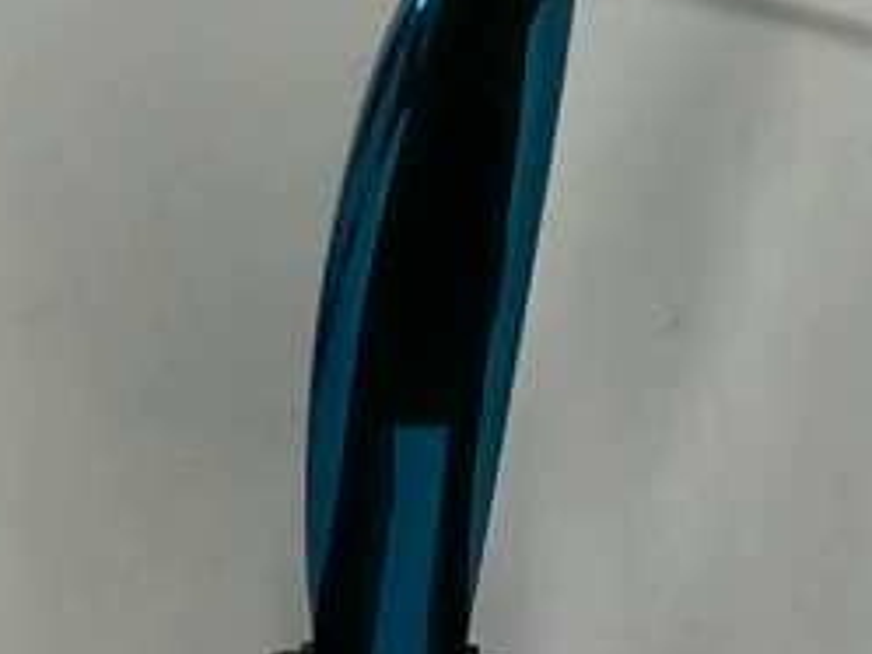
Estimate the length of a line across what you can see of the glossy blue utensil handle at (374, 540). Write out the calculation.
Real size ≈ 1.7 cm
Opposite edges: (309, 529), (478, 558)
Size in pixels = √((478 - 309)² + (558 - 529)²) = 171 px
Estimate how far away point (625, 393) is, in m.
0.163
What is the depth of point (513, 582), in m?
0.180
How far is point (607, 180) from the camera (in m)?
0.149
